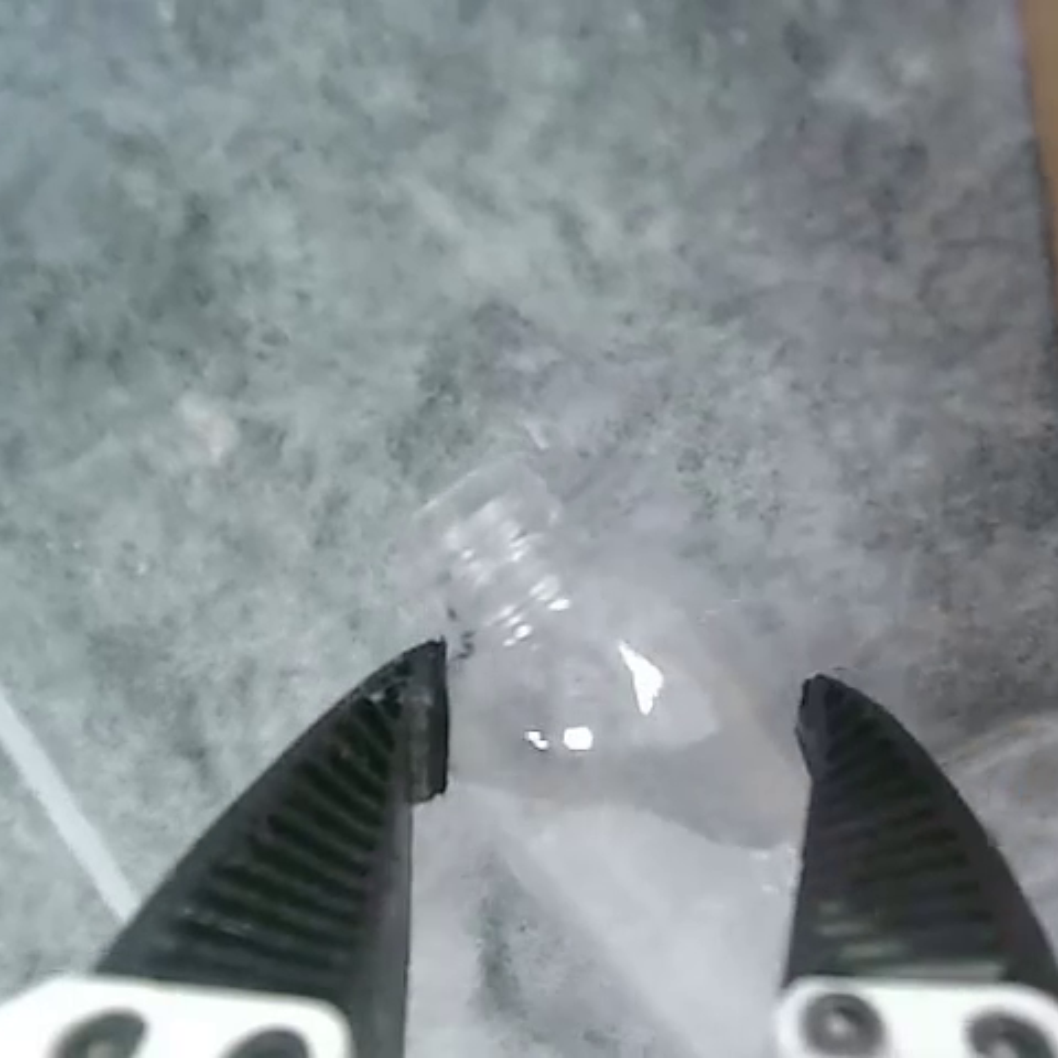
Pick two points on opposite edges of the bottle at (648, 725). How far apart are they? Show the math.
True span ~ 5.0 cm
Edge pixels: (505, 862), (739, 639)
Apparent span = sqrt((739 - 505)**2 + (862 - 639)**2) = 323 px
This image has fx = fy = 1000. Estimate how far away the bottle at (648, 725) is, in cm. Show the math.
Distance from the camera = focal length * true span / apparent span = 1000 * 5.0 / 323 = 15.5 cm
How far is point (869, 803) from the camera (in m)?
0.10
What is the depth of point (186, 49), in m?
0.12
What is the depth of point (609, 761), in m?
0.14
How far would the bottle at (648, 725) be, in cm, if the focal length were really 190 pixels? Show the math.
Distance from the camera = focal length * true span / apparent span = 190 * 5.0 / 323 = 2.9 cm
